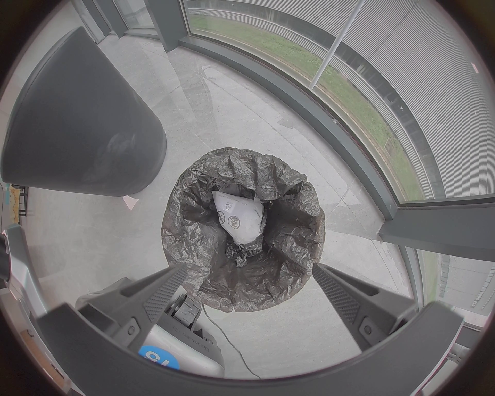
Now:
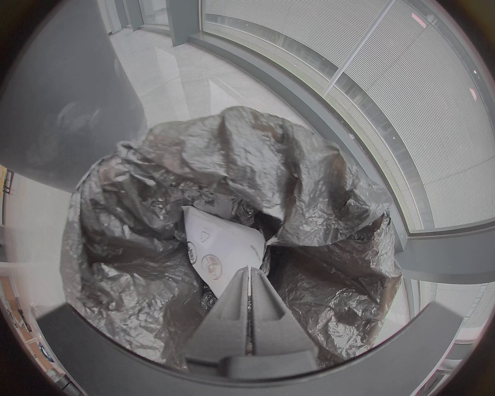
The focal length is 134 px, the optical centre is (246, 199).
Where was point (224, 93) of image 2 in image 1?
[222, 97]
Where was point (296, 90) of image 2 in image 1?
[283, 86]
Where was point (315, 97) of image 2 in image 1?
[301, 89]
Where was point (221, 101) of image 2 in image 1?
[221, 105]
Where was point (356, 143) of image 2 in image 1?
[339, 126]
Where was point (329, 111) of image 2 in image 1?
[313, 101]
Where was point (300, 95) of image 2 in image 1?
[286, 89]
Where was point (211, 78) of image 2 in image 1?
[209, 83]
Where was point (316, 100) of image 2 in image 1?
[302, 92]
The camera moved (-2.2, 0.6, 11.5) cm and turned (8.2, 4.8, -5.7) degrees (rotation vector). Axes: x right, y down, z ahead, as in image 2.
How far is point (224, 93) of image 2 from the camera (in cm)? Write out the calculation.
In image 1: (222, 97)
Lens distortion: too large to triangulate
Depth ~ 34.4 cm
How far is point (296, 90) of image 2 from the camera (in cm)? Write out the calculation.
In image 1: (283, 86)
Lens distortion: too large to triangulate
Depth ~ 33.3 cm
